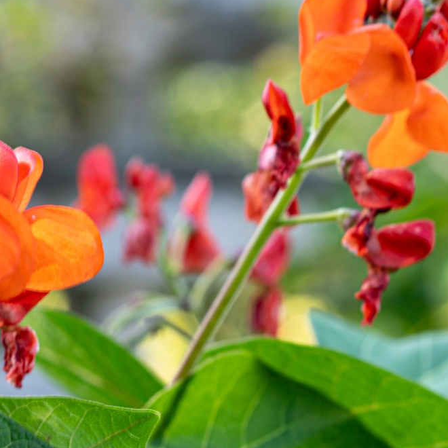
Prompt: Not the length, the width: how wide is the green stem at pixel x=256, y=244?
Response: 0.3 centimeters

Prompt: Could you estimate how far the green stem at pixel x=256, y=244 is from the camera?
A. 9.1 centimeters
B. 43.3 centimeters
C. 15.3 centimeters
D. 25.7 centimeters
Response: D

